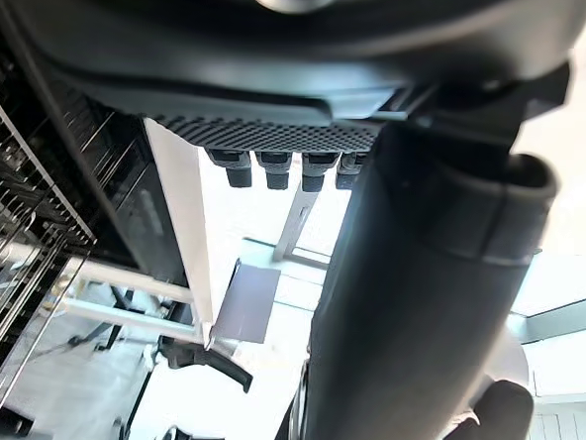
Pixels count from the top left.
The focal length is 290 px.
Question: I'd like to know how much farther the point at [166, 198] is than the point at [555, 9] from where the camera is. Tell me briefly.
Answer: Around 10.4 inches deeper.

Question: Guess how far the point at [28, 211] is from the lens. Tell me briefly.
Answer: Looks like 19.9 inches.

Question: What's the depth of the point at [51, 65] in this frame? Tell me briefly.
Answer: The depth is 1.9 inches.

Question: closest to cam between the point at [158, 139] and the point at [471, 424]? Tell me briefly.
Answer: The point at [471, 424], I think.

Question: For the log: distance between the point at [28, 211] and the point at [51, 65]? Tell me briefly.
Answer: Around 24.0 inches, point to point.

